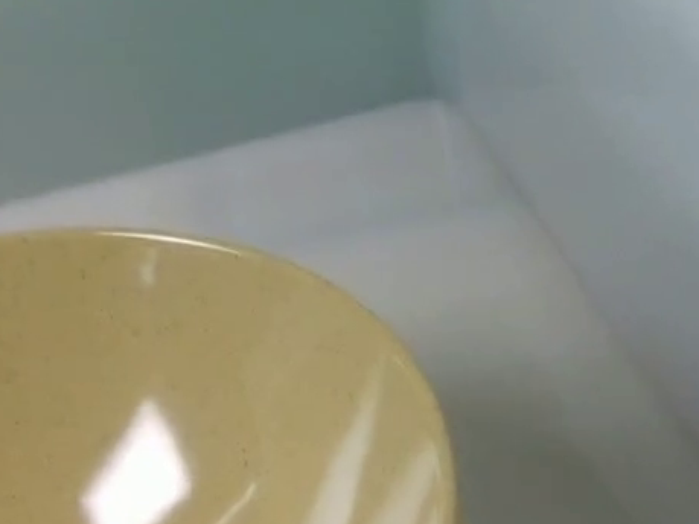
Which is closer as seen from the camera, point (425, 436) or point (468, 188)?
point (425, 436)

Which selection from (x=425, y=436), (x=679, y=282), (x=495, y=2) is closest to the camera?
(x=425, y=436)

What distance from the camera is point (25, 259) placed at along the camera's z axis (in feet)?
1.311

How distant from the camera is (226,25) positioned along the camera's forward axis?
60.1 cm

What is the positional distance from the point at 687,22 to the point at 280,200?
0.248m

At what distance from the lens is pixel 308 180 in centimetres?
60.7

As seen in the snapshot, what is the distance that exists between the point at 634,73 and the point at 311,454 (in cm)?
16.8

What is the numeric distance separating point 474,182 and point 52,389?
0.808 feet

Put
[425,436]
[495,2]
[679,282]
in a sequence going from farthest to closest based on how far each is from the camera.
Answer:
[495,2], [679,282], [425,436]

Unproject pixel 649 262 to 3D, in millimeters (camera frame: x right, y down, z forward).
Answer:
(100, 0, 456)

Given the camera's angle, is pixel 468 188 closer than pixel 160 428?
No

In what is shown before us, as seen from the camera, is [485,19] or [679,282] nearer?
[679,282]

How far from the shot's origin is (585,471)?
45.3 cm

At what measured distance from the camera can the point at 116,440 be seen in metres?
0.389

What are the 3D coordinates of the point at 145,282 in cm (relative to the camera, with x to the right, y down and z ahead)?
(-5.7, 0.6, 39.2)

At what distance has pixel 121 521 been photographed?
15.09 inches

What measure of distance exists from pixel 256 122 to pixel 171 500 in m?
0.283

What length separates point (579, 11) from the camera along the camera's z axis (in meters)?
0.464

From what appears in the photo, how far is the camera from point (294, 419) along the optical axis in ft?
1.173

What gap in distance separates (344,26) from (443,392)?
0.199 metres

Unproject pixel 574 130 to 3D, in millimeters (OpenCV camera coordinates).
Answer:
(82, -48, 492)

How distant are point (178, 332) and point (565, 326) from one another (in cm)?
17.8

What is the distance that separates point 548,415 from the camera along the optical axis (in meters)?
0.474
